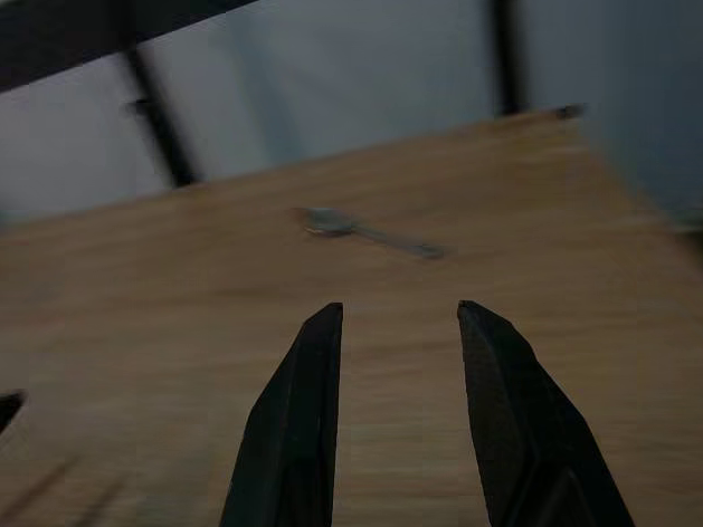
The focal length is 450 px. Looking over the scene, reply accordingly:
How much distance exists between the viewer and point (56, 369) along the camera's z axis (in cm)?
35.7

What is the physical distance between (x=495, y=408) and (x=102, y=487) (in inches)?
9.15

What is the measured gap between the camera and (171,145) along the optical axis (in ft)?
2.709

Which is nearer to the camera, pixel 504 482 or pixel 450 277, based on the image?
pixel 504 482

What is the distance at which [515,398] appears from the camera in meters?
0.073

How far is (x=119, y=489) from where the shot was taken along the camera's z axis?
0.226 m

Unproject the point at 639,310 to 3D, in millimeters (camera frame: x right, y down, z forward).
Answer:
(154, 25, 240)

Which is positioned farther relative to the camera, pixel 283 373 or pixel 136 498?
pixel 136 498

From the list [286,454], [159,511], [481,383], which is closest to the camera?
[286,454]

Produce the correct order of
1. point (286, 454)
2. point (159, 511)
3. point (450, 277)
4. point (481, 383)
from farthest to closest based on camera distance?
1. point (450, 277)
2. point (159, 511)
3. point (481, 383)
4. point (286, 454)

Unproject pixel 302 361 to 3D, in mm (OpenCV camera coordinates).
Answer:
(-9, 17, 80)

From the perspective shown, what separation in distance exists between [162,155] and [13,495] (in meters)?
0.685

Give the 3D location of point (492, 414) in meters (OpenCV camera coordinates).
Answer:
(0.025, 0.027, 0.081)

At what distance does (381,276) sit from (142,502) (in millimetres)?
207

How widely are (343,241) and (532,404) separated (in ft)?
1.156

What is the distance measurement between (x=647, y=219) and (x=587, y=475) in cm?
32.0

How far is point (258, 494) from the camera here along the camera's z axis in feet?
0.198

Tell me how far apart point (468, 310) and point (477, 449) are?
2.8 cm

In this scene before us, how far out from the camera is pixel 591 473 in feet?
0.204

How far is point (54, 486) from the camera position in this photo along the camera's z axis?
9.48 inches

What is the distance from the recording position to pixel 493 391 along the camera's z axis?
8.1 centimetres

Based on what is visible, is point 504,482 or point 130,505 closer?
point 504,482

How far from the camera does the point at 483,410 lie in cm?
8.5
